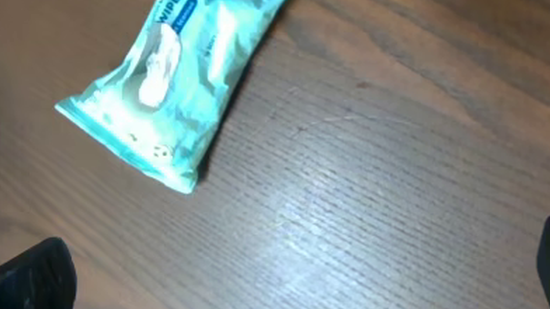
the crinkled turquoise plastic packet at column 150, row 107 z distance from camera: 21.2cm.
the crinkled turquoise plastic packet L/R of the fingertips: Left.
